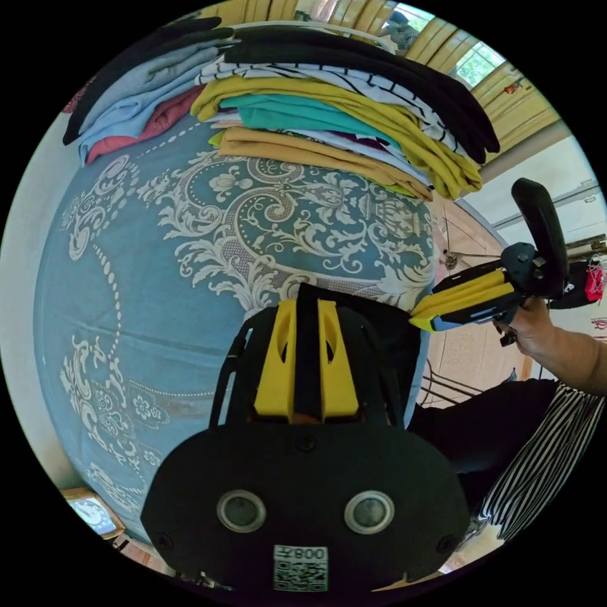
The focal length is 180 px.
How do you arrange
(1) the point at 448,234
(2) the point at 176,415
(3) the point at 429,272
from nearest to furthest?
(2) the point at 176,415
(3) the point at 429,272
(1) the point at 448,234

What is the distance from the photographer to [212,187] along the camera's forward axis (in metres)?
0.195

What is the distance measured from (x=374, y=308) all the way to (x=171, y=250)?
276mm

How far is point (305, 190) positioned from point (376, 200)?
0.361ft

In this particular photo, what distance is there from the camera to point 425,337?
0.775 feet

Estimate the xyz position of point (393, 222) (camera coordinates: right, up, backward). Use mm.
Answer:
(132, 130, -232)

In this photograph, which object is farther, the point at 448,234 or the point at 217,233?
the point at 448,234

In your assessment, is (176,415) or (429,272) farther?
(429,272)

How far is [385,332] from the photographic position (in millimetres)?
218

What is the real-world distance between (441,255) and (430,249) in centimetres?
102.8

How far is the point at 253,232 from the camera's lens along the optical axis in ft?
0.669

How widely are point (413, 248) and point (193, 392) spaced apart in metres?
0.372

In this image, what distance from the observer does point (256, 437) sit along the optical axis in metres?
0.048

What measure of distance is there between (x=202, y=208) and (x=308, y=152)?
17.0 centimetres

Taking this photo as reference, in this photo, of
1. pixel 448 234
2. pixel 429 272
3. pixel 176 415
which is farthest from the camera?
pixel 448 234

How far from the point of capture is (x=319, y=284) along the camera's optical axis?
21.3 cm

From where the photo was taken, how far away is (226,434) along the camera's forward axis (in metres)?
0.048

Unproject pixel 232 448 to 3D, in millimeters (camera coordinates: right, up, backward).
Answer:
(-24, -45, -44)

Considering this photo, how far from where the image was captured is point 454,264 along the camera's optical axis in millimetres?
924

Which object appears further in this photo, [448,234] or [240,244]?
[448,234]

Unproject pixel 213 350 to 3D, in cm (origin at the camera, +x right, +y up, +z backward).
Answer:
(-11.1, -4.9, -19.3)

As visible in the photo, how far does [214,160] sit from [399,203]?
30.1 cm

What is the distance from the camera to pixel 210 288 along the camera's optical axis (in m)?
0.195
